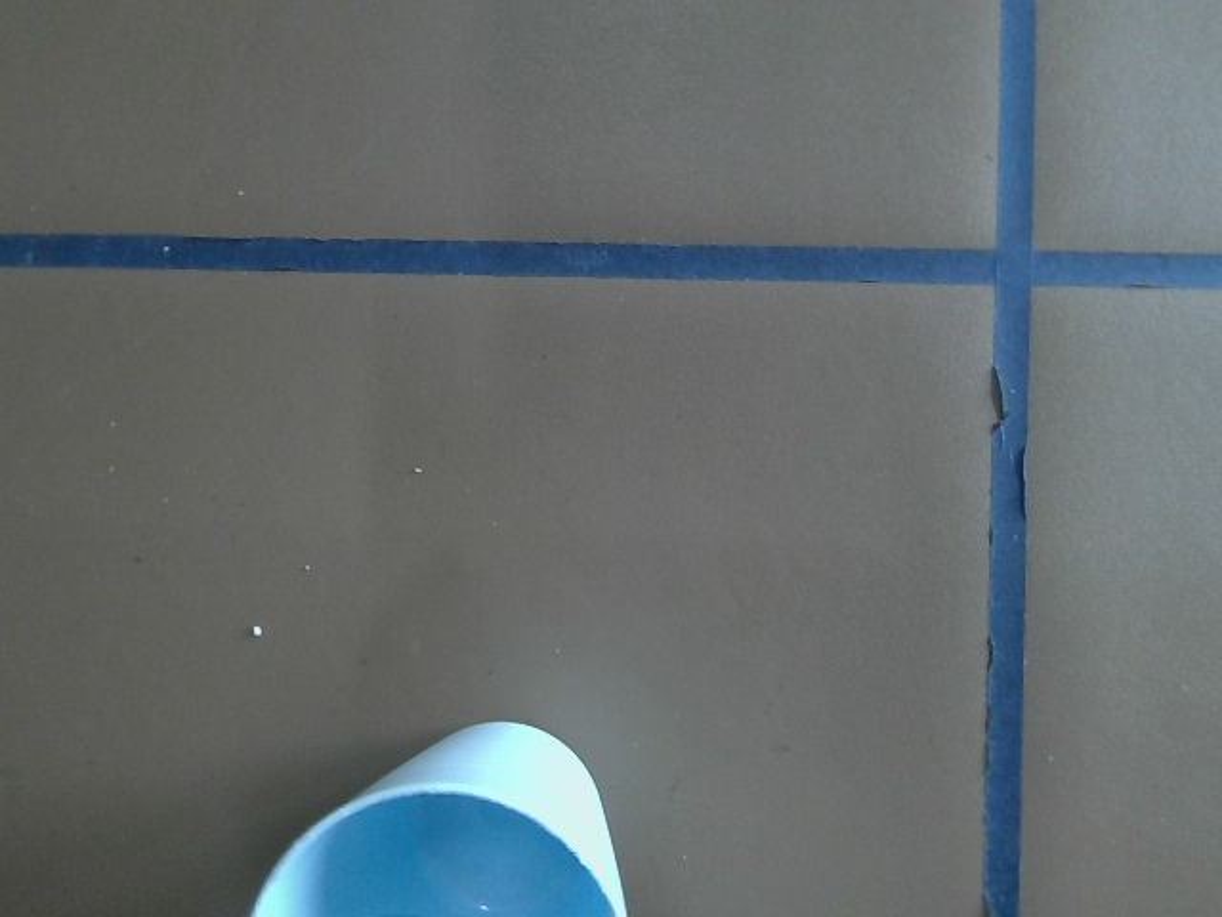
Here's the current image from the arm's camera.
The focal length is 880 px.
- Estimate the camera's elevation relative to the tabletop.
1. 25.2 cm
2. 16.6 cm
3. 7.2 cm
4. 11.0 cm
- 1
